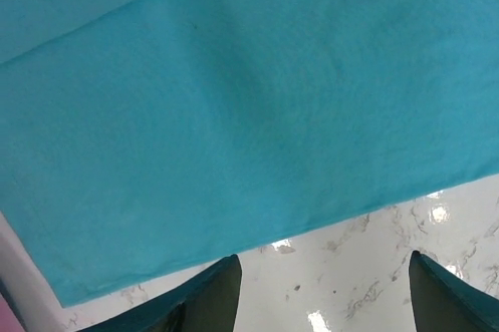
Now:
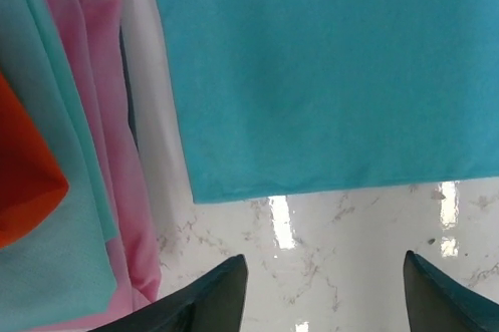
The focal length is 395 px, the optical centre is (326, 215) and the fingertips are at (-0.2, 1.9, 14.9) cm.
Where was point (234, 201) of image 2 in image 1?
[101, 297]
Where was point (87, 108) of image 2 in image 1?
out of view
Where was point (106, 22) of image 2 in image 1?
out of view
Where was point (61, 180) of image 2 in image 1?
out of view
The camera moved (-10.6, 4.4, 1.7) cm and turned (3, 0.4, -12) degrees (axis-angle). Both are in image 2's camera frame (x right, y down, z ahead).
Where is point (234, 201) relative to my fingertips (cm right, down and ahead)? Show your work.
In image 1: (101, 297)
Lens distortion: small
With the camera's turn undone = (101, 297) rotated by (-3, -0.4, 12) degrees = (81, 269)
Parallax in x = 81 - 234 = -153 px
Pixels from centre = 81 - 326 = -245 px
Depth = (focal length × move right - pixels from centre × move ahead) / parallax = (395 × (-10.6) - (-245) × 1.7) / (-153) = (-4187 - (-416.5)) / (-153) = -3770.5 / (-153) = 24.6 cm
Right of the camera = (x - centre x) × depth / focal length = (234 - 326) × 24.6 / 395 = -5.7 cm
Down from the camera = (y - centre y) × depth / focal length = (201 - 215) × 24.6 / 395 = -0.9 cm
From the fingertips = (right, down, depth) - fingertips = (-5.7, -0.9, 24.6) - (-0.2, 1.9, 14.9) = (-5.5, -2.8, 9.7) cm
Would closing now pinch that exact spot? no
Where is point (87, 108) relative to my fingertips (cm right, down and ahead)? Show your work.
In image 1: out of view, so can't triangulate
Depth ≈ 18.0 cm
Right of the camera = (x - centre x) × depth / focal length = (87 - 326) × 18.0 / 395 = -10.9 cm
Down from the camera = (y - centre y) × depth / focal length = (108 - 215) × 18.0 / 395 = -4.9 cm
From the fingertips = (right, down, depth) - fingertips = (-10.9, -4.9, 18.0) - (-0.2, 1.9, 14.9) = (-10.7, -6.8, 3.1) cm
Would closing now pinch that exact spot? no
